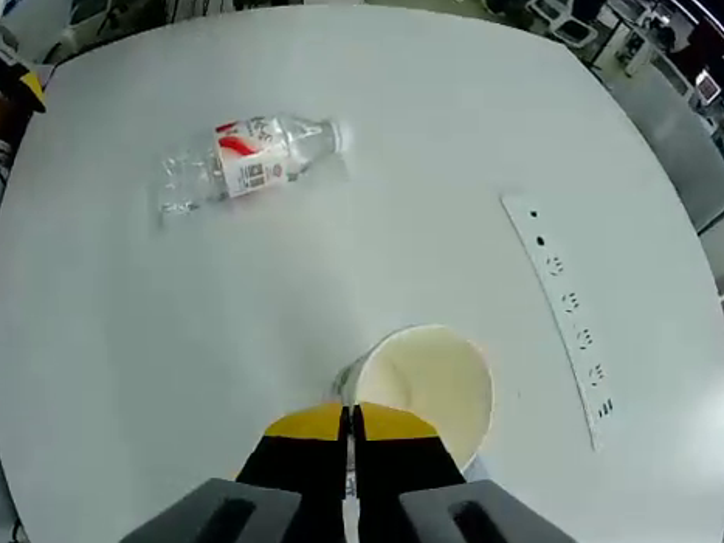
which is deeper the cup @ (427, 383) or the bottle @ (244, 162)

Farther: the bottle

